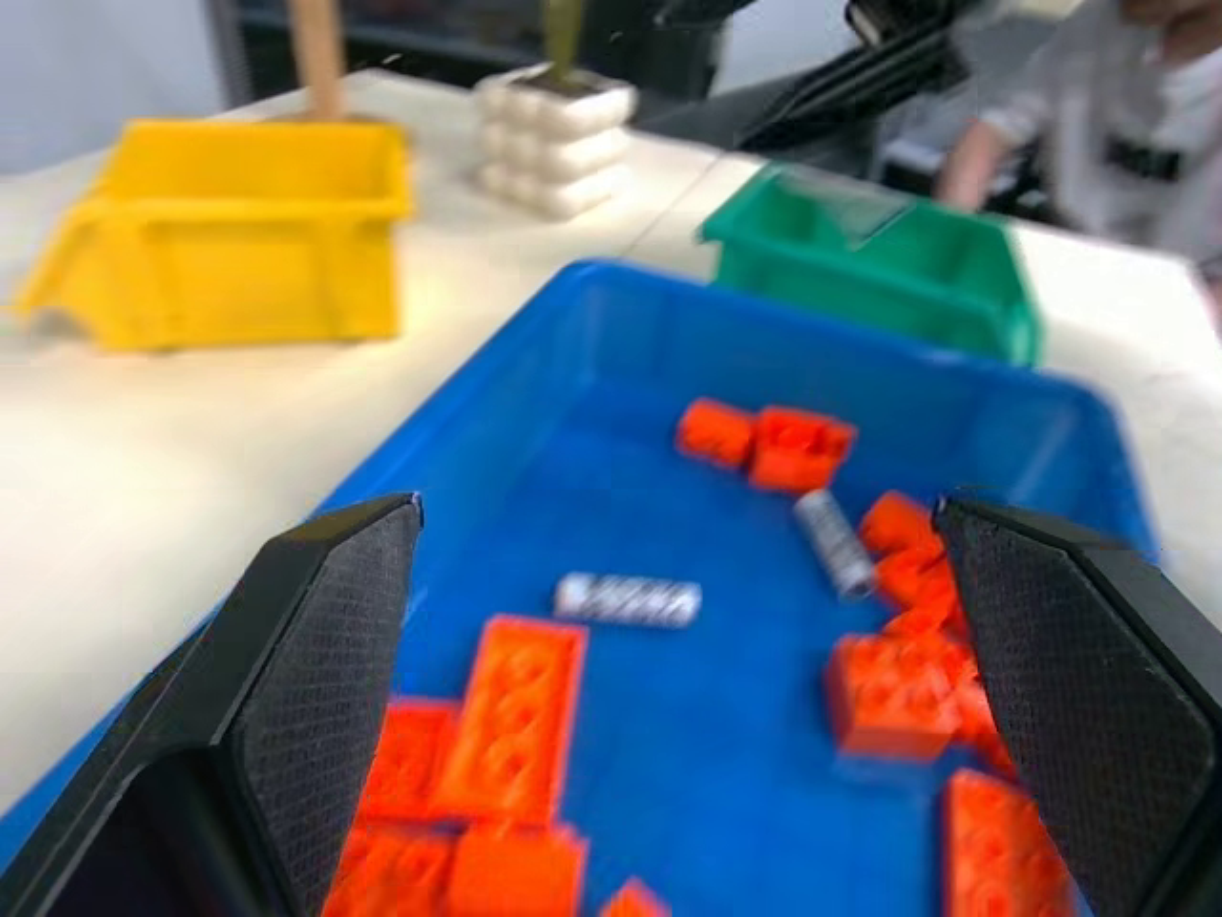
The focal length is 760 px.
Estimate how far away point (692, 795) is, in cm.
21.0
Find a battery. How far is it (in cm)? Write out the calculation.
Pixel: (621, 600)
Edges: (554, 594), (699, 606)
Apparent size = √((699 - 554)² + (606 - 594)²) = 145 px
Real size ≈ 4.8 cm
Depth = focal length × real size / apparent size = 760 × 4.8 / 145 = 25.2 cm
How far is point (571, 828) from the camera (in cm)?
20.0
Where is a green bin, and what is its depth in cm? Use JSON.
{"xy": [944, 262], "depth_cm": 42.7}
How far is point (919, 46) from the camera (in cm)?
26.7
